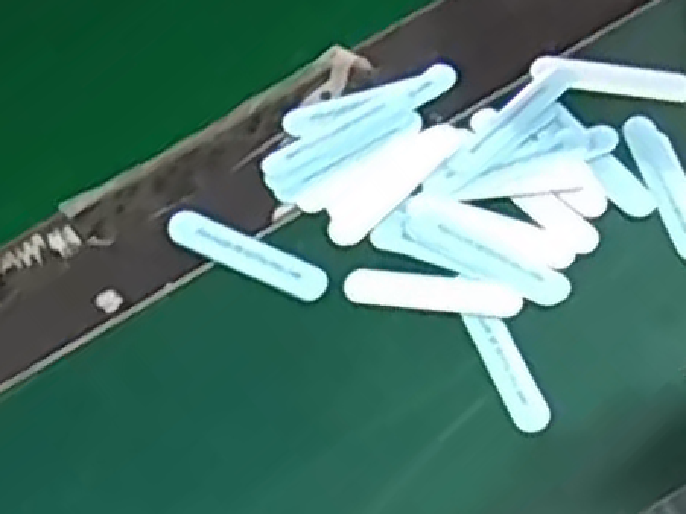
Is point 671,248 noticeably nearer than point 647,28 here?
Yes

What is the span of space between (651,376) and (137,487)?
0.475 feet

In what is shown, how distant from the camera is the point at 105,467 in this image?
12.06 inches

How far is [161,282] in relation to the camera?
1.096 ft

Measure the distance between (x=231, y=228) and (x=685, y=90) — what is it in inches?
5.85

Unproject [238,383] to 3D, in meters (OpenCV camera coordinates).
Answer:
(-0.029, 0.036, 0.317)

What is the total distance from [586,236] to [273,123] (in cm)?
10.4

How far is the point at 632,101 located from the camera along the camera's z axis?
35.1 centimetres

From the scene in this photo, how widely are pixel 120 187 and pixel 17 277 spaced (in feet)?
0.14

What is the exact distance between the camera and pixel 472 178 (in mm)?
340

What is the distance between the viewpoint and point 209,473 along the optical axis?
1.002ft

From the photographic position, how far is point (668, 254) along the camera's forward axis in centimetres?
32.7

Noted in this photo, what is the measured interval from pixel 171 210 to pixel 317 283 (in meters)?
0.05

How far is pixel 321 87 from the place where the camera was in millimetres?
361

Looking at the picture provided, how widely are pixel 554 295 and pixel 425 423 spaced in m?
0.05

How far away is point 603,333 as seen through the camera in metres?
0.32

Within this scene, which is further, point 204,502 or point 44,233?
point 44,233

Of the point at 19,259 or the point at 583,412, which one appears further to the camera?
the point at 19,259

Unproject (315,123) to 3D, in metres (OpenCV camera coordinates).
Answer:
(-0.009, -0.042, 0.354)

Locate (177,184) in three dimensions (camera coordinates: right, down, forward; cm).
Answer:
(-5.1, -2.2, 34.8)

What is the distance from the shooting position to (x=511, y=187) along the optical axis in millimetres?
338
